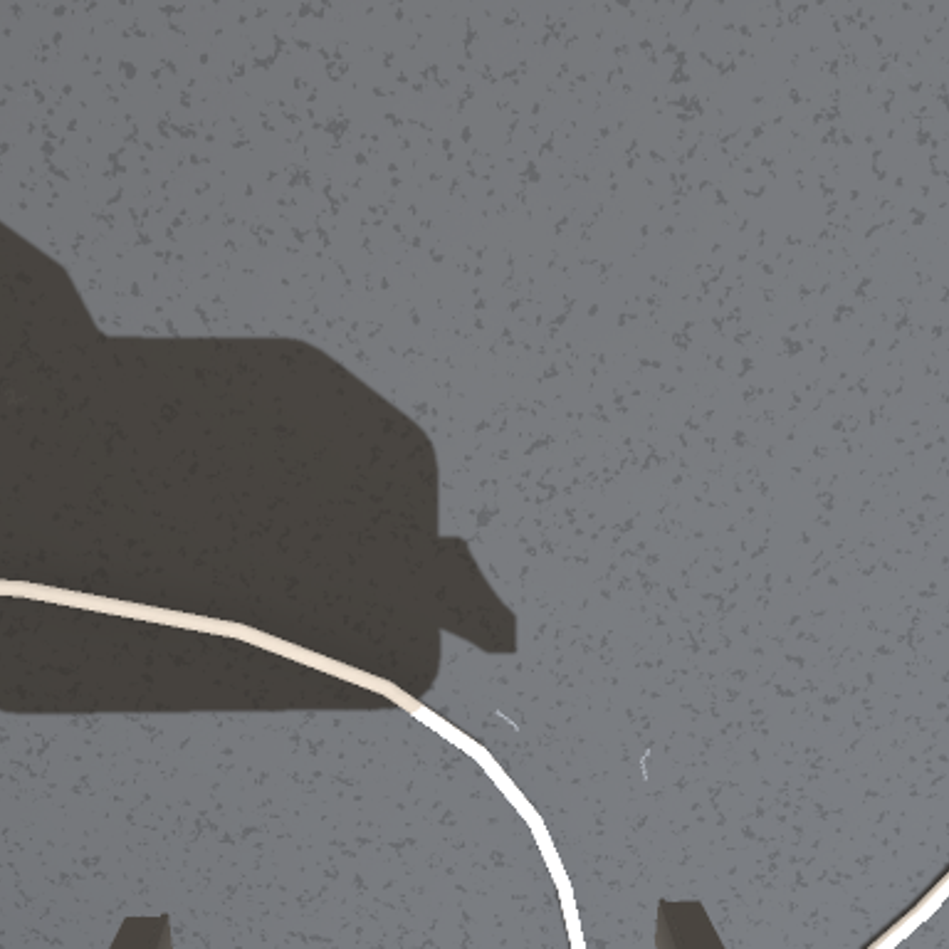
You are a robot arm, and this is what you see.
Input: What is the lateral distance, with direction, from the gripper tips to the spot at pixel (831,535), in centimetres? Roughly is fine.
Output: 8 centimetres right
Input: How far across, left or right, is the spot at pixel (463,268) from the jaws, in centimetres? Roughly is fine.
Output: 1 centimetre right
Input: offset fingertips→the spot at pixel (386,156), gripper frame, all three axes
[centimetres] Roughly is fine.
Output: 0 centimetres left; 11 centimetres up; 6 centimetres forward
